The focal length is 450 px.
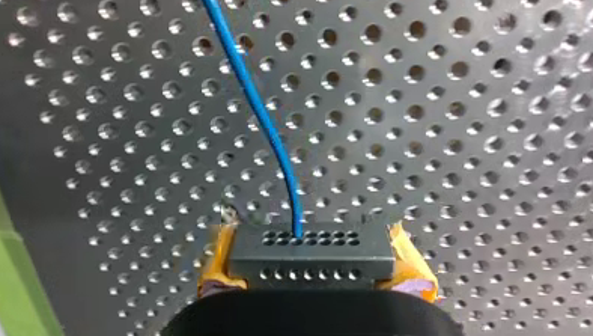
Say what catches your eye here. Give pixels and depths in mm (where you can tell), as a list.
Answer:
- perforated table [468, 134]: 233 mm
- blue cable [258, 112]

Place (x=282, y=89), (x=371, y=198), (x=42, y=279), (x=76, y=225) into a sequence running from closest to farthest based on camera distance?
(x=282, y=89) < (x=371, y=198) < (x=76, y=225) < (x=42, y=279)

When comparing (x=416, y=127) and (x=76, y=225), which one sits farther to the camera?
(x=76, y=225)

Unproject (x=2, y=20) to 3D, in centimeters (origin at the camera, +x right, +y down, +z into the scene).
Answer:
(-14.0, -7.0, 21.8)

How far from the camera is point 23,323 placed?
1.044 ft

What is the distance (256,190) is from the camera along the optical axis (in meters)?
0.255

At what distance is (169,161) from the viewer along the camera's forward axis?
24.9 cm

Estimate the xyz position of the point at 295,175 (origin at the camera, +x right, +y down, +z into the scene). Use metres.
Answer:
(0.000, 0.004, 0.250)

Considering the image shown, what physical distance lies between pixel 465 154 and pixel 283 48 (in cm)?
10.9

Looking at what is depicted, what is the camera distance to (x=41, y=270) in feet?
0.960

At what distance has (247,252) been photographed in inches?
4.35

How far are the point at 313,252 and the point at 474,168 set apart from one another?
0.162m

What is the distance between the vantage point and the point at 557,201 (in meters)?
0.251

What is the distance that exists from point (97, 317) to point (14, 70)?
0.171 meters

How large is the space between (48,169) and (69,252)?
59 mm

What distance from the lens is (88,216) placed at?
271 millimetres

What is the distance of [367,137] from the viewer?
0.237 meters

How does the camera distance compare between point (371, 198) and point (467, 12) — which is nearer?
point (467, 12)
